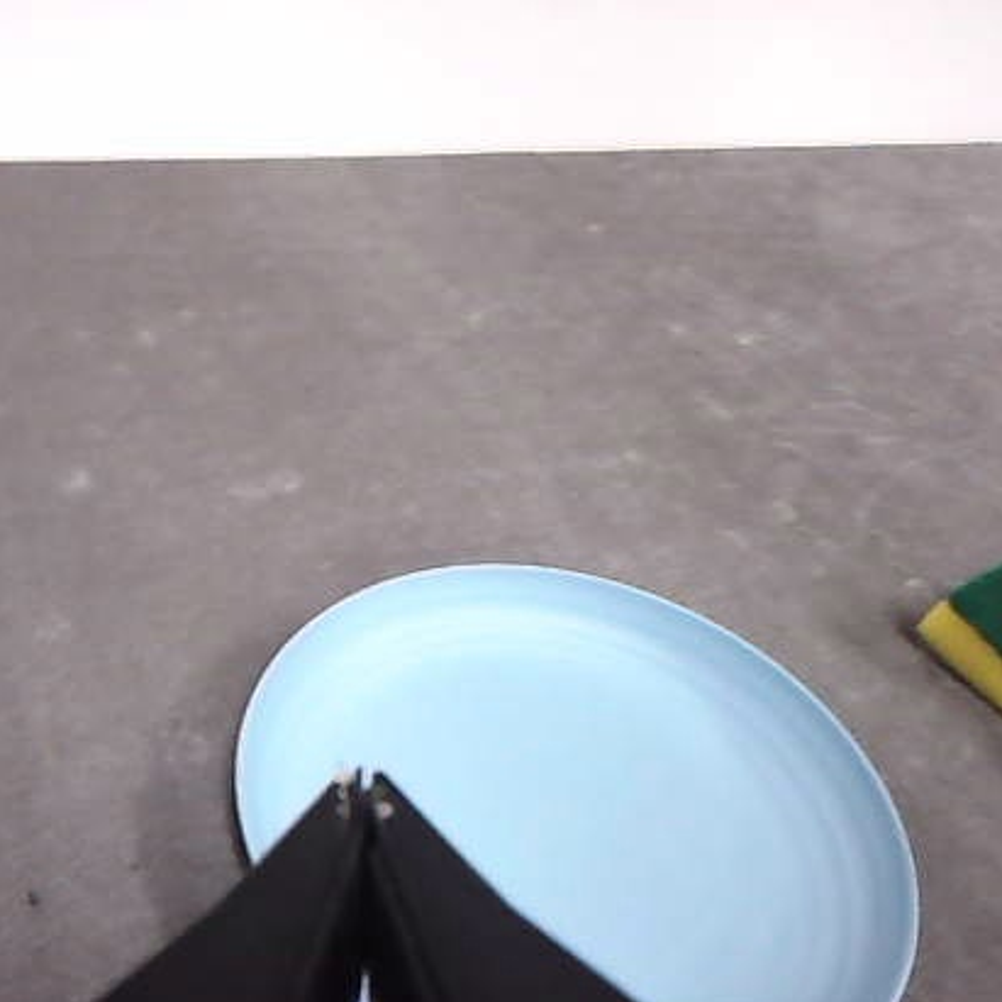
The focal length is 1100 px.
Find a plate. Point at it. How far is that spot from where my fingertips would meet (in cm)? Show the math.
Where the fingertips would meet: pixel (362, 810), depth ≈ 13.3 cm
Plate: pixel (632, 774), depth ≈ 37.4 cm
Forward = object depth − fingertip depth = 37.4 − 13.3 = 24.1 cm
Right of the fingertips ≈ 9.1 cm
Down from the fingertips ≈ 3.6 cm
Distance = √(forward² + right² + down²) = √(24.1² + 9.1² + 3.6²) = 26.0 cm
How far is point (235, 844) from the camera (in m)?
0.339
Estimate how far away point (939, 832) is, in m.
0.379
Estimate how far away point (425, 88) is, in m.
0.785
